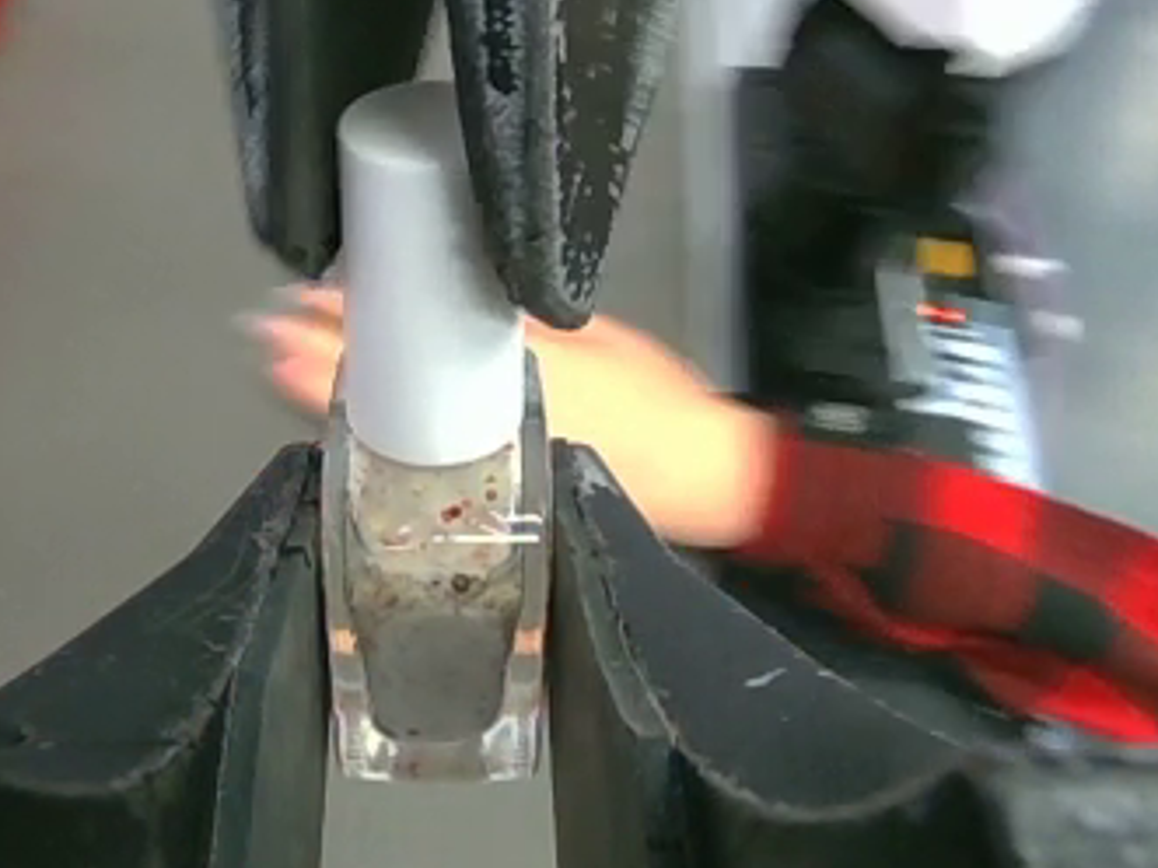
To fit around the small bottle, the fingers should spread 1.9 centimetres.
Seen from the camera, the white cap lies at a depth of 11.3 centimetres.
